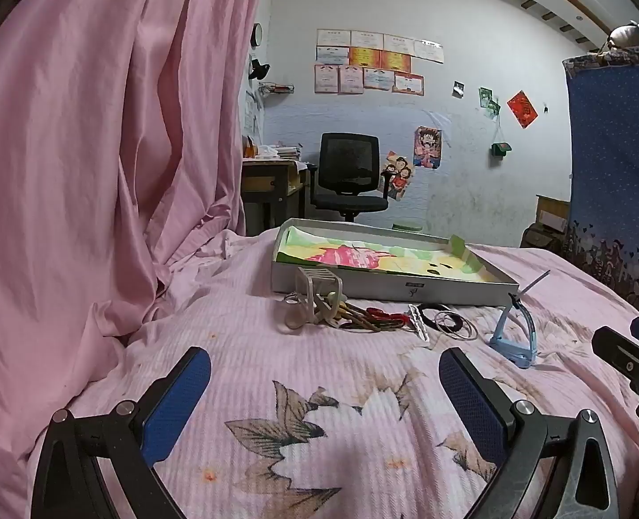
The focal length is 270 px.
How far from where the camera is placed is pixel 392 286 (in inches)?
11.81

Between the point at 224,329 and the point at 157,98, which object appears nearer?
the point at 224,329

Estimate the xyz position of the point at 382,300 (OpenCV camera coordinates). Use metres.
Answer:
(0.073, 0.047, 0.306)

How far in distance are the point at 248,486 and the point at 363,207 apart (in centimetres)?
171.9

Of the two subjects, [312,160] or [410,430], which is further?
[312,160]

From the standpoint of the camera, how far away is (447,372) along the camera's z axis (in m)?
0.097

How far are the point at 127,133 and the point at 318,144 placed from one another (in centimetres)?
192.2

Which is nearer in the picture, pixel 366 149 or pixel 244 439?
pixel 244 439

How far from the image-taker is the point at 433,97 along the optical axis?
1.932 meters

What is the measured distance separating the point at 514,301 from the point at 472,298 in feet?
0.285

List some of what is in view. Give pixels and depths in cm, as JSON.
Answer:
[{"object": "white clip", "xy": [419, 323], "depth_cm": 25.3}, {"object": "shallow grey box", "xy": [463, 292], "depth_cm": 30.7}, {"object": "pink curtain", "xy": [109, 141], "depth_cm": 30.9}, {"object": "light blue watch", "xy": [516, 333], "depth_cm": 25.1}]

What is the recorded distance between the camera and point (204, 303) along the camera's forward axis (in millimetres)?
264

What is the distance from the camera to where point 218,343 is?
0.622 feet

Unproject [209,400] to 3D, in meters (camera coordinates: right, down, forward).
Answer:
(-0.067, 0.084, 0.140)

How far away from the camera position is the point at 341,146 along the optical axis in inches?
77.07

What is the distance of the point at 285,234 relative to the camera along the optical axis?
0.470m

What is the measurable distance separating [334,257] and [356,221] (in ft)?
6.285

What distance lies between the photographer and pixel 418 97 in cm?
194.5
